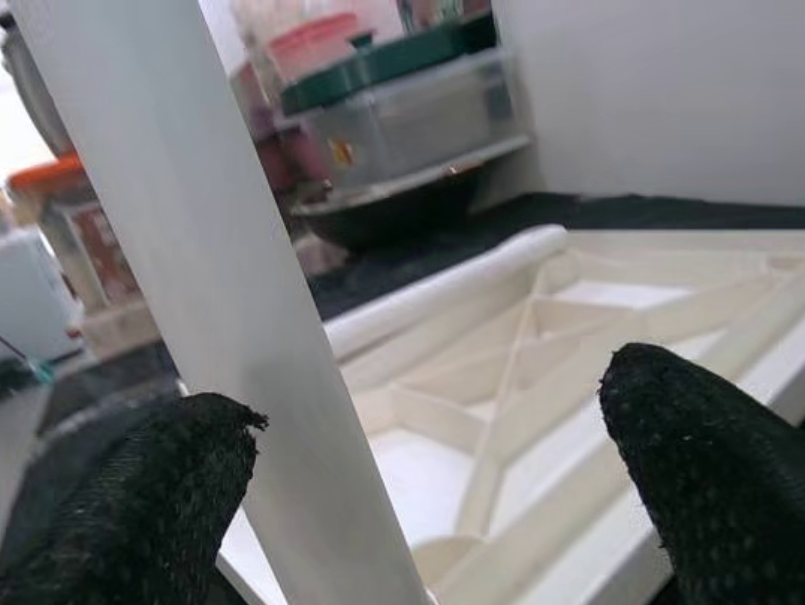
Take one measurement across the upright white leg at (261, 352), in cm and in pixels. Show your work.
True size ≈ 3.0 cm
Edges: (194, 384), (322, 325)
Size in pixels = √((322 − 194)² + (384 − 325)²) = 141 px
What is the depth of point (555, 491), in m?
0.28
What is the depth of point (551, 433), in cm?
35.2
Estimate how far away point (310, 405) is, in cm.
12.0
